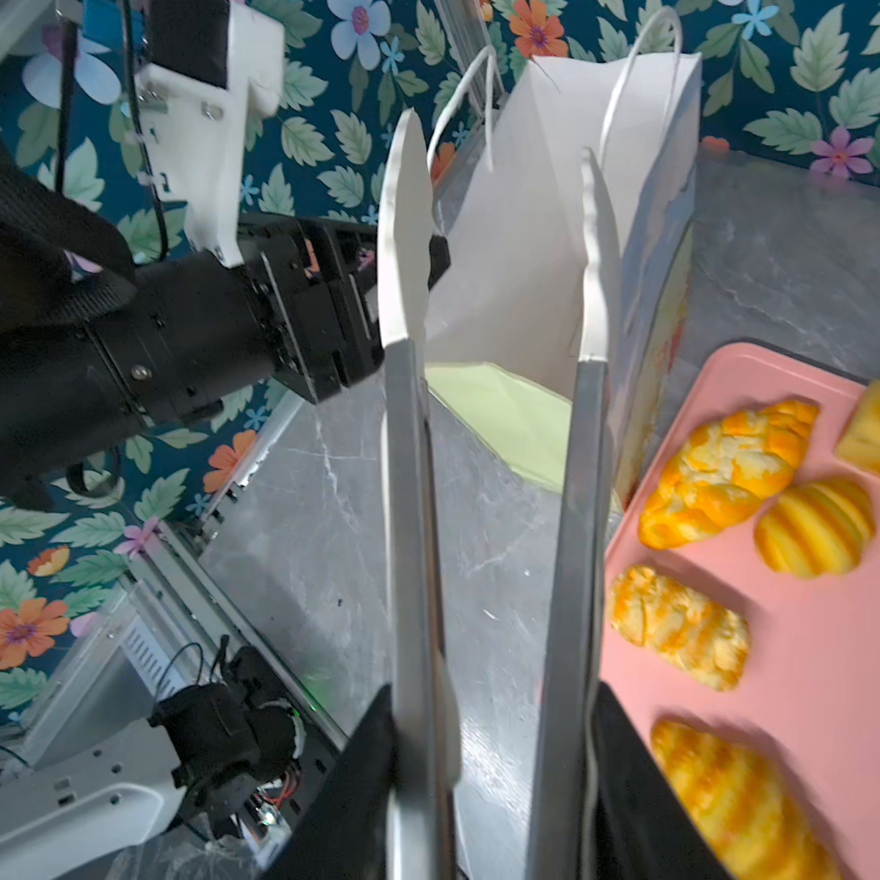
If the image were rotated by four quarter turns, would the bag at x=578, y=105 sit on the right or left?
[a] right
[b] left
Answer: a
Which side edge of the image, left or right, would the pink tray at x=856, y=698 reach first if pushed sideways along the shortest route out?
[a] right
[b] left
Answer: a
